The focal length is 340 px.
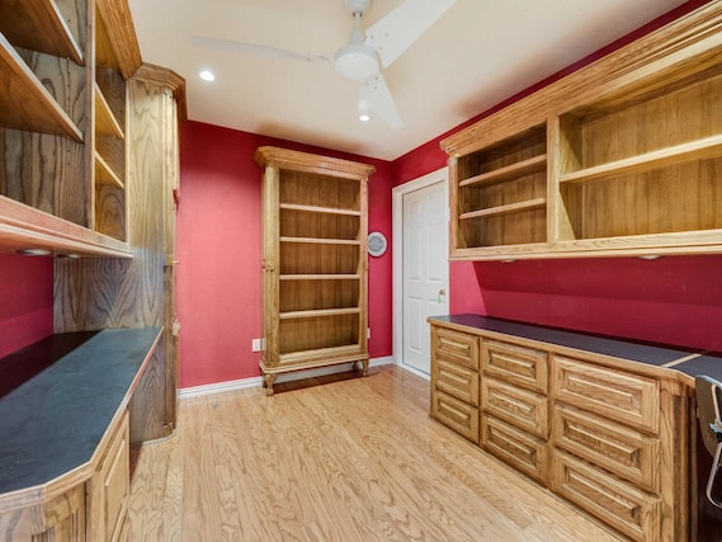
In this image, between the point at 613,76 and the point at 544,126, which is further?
the point at 544,126

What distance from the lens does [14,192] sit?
4.44 feet

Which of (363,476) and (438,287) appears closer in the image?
(363,476)

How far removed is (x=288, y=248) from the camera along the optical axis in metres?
3.69

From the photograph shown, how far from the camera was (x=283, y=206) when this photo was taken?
134 inches

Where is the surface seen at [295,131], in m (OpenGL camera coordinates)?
(-0.66, 1.40, -3.44)

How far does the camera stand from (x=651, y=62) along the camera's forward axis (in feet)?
5.21

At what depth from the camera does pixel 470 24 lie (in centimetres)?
189

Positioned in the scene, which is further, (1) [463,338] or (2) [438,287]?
(2) [438,287]

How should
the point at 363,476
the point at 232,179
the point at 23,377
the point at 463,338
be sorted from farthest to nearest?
the point at 232,179
the point at 463,338
the point at 363,476
the point at 23,377

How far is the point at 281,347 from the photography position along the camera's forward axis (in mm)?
3655

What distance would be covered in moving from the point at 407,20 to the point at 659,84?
1374 millimetres

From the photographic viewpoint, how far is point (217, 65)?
2366 mm

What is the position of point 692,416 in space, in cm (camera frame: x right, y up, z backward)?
(137, -60, -134)

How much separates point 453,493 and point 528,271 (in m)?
1.63

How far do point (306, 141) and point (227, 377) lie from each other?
8.48 feet

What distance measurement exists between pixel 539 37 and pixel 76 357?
2.98 meters

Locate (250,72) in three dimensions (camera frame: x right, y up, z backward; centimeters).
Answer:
(-78, 140, -244)

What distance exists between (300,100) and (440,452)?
2.87m

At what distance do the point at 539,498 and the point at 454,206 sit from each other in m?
2.04

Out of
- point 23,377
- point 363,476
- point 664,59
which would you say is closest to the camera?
point 23,377

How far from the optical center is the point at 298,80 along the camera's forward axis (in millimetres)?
2510

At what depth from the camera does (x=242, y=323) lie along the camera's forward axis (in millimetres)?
3493
